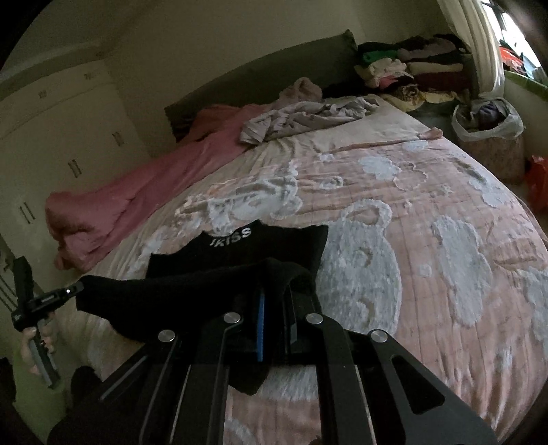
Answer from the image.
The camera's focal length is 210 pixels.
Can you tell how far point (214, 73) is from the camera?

roughly 1.781 m

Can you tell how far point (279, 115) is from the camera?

roughly 1.005 m

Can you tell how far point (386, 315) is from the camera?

roughly 0.194 m

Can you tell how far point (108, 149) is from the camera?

roughly 1.911 m

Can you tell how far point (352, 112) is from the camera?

roughly 0.805 m

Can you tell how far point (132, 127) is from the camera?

roughly 2.253 m

